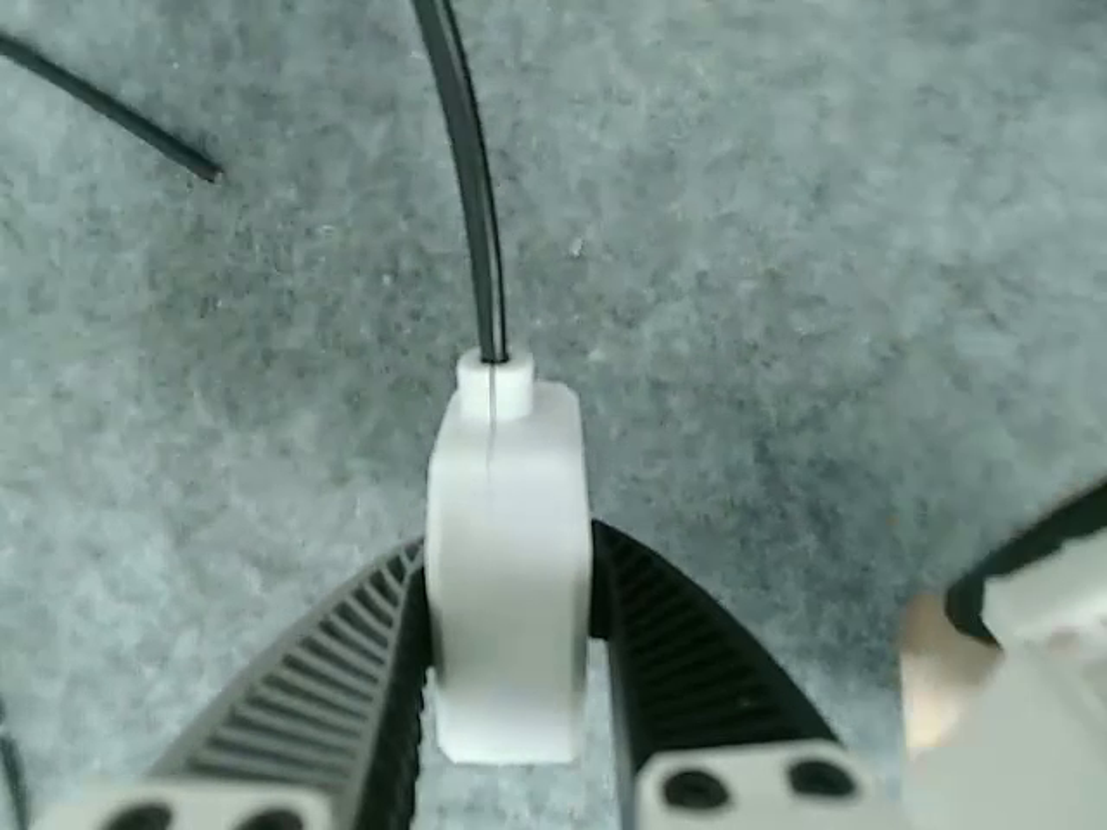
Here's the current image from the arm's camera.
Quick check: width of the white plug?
Something like 23 mm.
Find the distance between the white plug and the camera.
Maybe 105 mm.
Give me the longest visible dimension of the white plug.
Roughly 60 mm.
